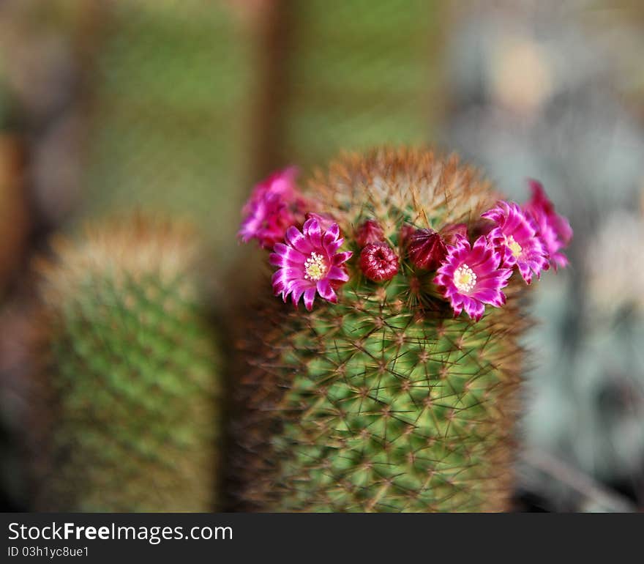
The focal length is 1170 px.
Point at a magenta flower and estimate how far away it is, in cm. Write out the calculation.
Position in the image: (309, 264)
Opposite edges: (293, 304), (333, 223)
Span in pixels = sqrt((333 - 293)**2 + (304 - 223)**2) = 90 px
Actual span ~ 1.9 cm
Distance = focal length * actual span / span in pixels = 1170 * 1.9 / 90 = 24.7 cm
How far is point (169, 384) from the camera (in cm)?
31.1
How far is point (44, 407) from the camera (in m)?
0.32
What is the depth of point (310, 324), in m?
0.26
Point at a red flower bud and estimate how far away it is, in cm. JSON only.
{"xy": [378, 261], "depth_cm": 25.0}
